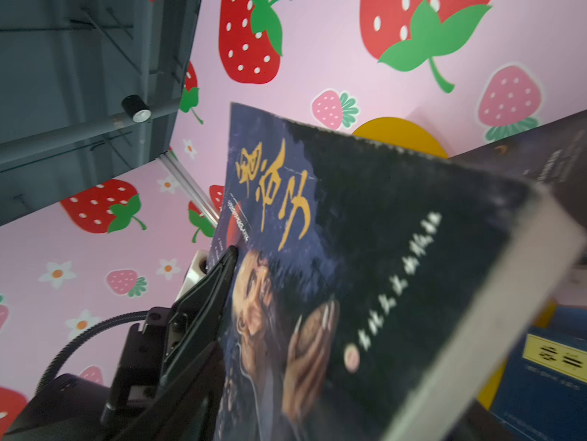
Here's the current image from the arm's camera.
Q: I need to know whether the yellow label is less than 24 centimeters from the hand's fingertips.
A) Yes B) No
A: B
